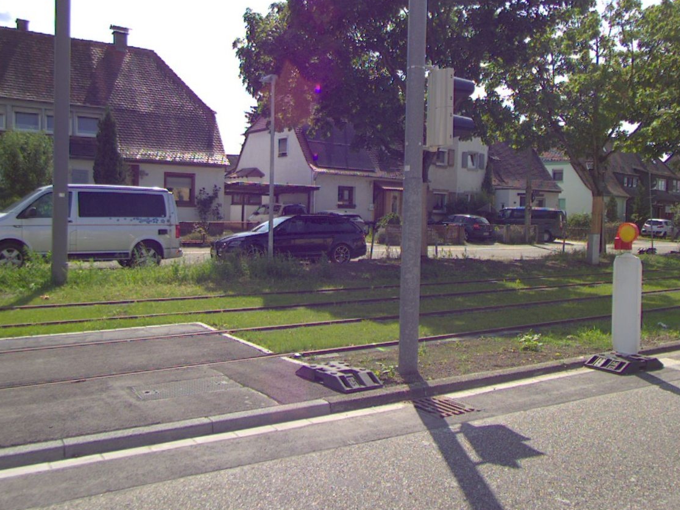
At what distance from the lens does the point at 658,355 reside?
7.22 meters

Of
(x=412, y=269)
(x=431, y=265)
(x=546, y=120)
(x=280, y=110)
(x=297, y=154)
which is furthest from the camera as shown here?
(x=297, y=154)

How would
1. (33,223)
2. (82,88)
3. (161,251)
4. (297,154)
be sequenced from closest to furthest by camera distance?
(33,223) → (161,251) → (82,88) → (297,154)

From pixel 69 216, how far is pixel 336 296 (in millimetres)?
6529

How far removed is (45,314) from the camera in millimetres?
8598

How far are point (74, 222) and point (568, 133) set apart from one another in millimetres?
19547

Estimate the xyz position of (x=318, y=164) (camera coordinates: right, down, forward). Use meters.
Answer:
(-1.17, -4.76, 32.56)

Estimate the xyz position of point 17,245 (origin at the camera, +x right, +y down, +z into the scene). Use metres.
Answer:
(-6.20, -0.18, 11.26)

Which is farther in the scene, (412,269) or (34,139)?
(34,139)

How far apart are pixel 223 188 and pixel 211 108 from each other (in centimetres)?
458

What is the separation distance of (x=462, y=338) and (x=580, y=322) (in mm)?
2390

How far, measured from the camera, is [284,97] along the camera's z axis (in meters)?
20.5

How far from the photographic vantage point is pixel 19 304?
9.12m

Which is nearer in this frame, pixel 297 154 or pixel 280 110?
pixel 280 110

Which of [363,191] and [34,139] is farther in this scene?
[363,191]

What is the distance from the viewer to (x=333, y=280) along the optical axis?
13518mm

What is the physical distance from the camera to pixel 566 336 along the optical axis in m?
8.12

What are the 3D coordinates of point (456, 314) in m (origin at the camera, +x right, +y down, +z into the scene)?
(1.85, 0.92, 9.77)

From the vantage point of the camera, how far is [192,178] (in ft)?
94.2

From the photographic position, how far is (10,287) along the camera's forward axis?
10.4 m

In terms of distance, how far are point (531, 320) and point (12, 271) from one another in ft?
31.3

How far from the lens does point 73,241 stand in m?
13.3

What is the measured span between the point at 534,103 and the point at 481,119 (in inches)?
84.5
